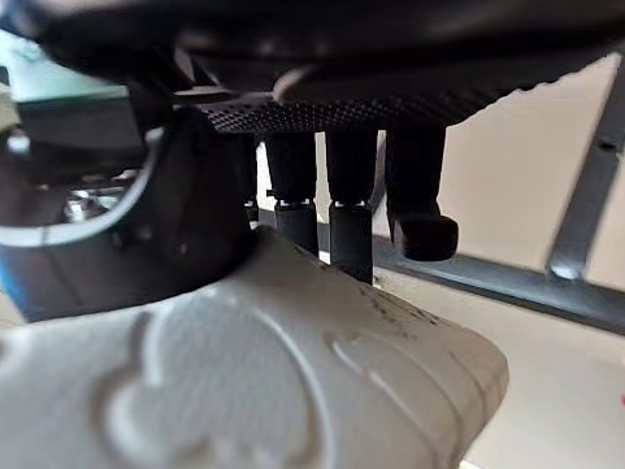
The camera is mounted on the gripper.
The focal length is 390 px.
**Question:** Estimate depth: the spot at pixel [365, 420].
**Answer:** 6.0cm

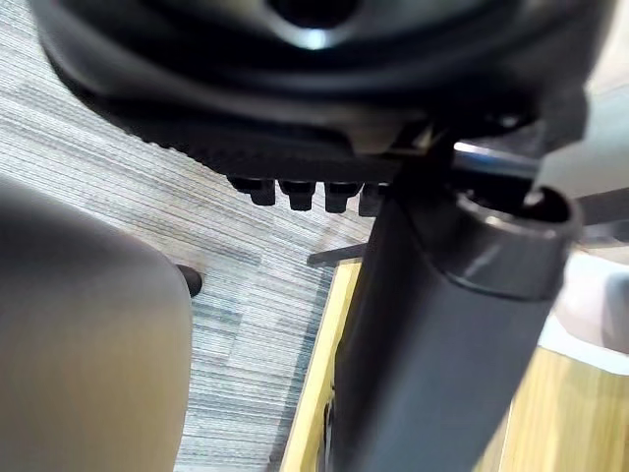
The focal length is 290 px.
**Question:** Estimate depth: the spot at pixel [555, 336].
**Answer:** 18.7cm

